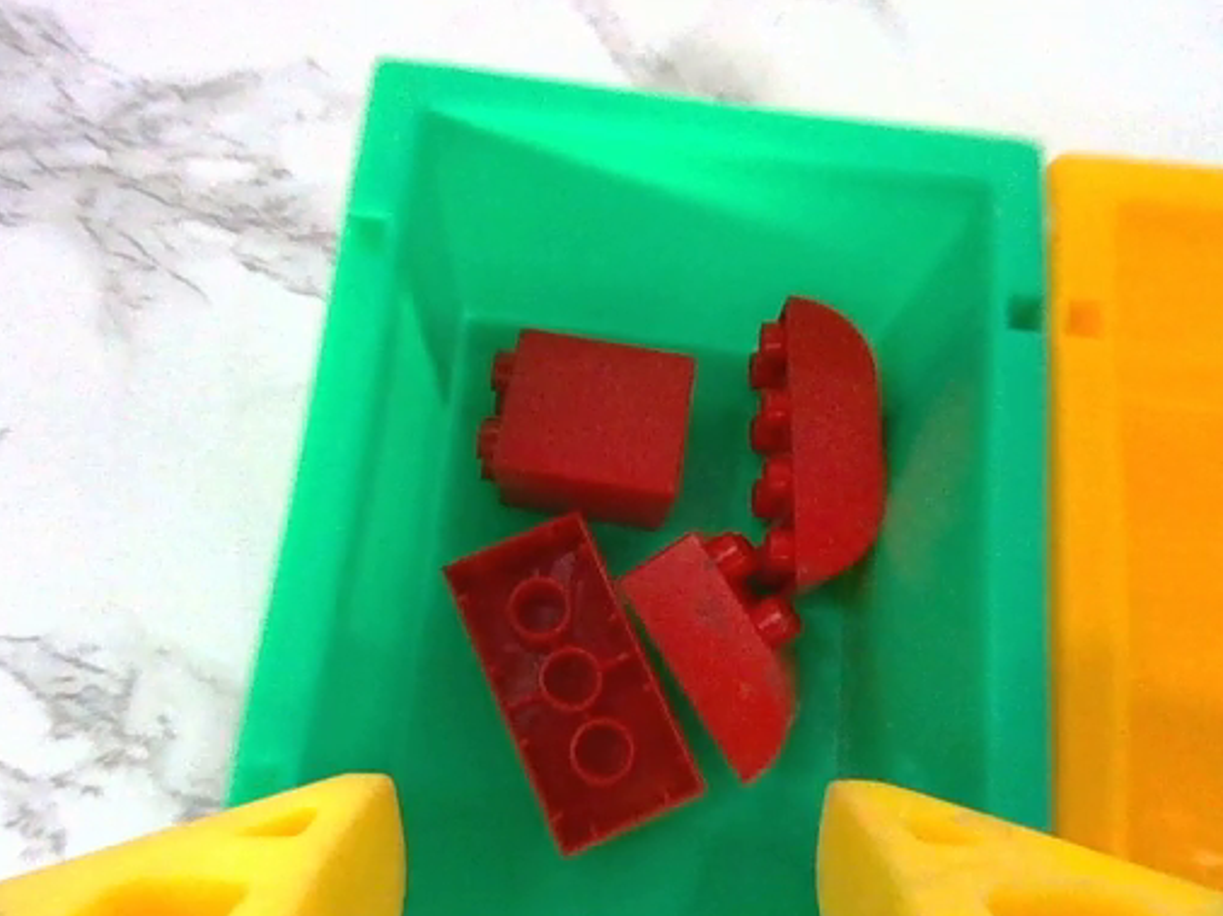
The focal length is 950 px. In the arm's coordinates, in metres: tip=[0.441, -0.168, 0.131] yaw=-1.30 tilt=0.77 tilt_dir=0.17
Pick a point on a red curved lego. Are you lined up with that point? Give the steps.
Red curved lego: at (716, 639)
Going straight down, the gripper lands at: (571, 800)
Offset right in the picture ≈ 0.027 m
Offset up in the picture ≈ 0.031 m
Picture right, in the arm's axes = (cos(yaw), sin(yaw)) = (cos(-1.30), sin(-1.30)) = (0.267, -0.964)
Picture up, in the arm's axes = (-sin(yaw), cos(yaw)) = (0.964, 0.267)
Move = offset right × picture right + offset up × picture up = 0.027 × (0.267, -0.964) + 0.031 × (0.964, 0.267) = (0.037, -0.018) m
Goal = tip + move = (0.441, -0.168) + (0.037, -0.018) = (0.478, -0.186) m
Distance to move = √(0.037² + (-0.018)²) = 0.041 m
Lined up (within 0.02 m)? 0.041 ≥ 0.02, so no
